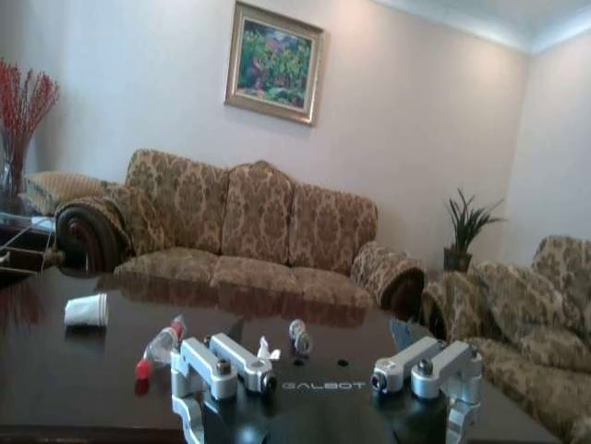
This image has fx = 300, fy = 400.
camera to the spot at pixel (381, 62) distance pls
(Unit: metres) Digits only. 2.904
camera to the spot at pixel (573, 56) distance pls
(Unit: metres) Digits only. 2.784
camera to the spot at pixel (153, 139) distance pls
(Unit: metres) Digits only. 2.588
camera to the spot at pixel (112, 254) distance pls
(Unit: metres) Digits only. 1.757
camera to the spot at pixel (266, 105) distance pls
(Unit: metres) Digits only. 2.738
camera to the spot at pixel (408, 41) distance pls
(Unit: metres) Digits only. 2.936
